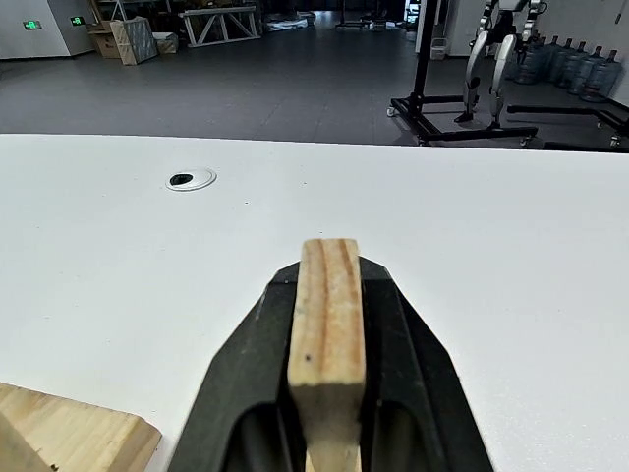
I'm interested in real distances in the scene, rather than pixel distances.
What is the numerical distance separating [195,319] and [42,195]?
260mm

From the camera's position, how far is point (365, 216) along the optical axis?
0.913ft

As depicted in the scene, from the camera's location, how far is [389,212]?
281 millimetres

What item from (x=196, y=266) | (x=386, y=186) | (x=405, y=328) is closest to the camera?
(x=405, y=328)

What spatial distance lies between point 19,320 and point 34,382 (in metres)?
0.060

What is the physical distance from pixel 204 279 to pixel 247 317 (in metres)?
0.174

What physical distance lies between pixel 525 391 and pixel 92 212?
0.376 m

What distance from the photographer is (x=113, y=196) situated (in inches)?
12.15

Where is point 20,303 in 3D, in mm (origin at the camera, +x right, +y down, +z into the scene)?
(-222, 38, 214)

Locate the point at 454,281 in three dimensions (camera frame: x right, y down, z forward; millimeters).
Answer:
(96, 24, 224)

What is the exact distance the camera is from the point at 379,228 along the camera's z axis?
0.875 feet

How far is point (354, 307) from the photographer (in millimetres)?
64

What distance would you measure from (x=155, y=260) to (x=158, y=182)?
0.125 metres

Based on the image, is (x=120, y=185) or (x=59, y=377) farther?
(x=120, y=185)

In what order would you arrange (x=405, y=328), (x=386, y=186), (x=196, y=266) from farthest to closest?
(x=386, y=186) > (x=196, y=266) > (x=405, y=328)

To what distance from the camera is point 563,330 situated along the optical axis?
7.60 inches

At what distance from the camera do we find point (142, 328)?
0.646ft

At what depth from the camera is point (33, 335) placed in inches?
7.66

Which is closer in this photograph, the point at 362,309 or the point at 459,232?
the point at 362,309

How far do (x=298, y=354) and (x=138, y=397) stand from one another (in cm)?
15.8

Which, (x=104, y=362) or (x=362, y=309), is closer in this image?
(x=362, y=309)

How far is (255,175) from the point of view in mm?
331

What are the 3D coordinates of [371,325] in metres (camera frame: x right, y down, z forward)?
(0.009, 0.016, 0.063)
